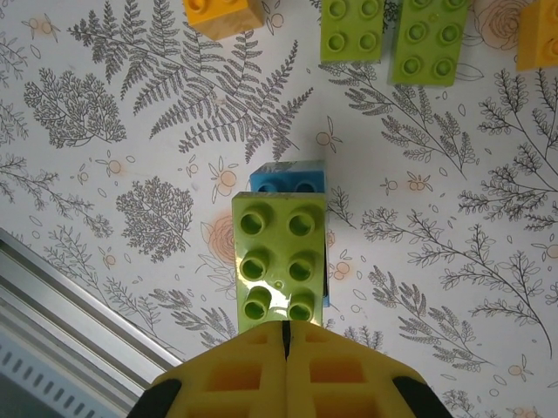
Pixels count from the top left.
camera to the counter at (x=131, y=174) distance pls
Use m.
approximately 0.235m

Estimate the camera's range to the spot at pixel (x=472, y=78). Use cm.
approximately 19.1cm

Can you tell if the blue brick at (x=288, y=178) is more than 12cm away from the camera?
yes

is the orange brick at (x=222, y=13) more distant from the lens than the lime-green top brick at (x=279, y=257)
yes

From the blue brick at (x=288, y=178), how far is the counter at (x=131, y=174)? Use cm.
approximately 12.8cm

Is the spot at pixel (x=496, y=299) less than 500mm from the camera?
yes

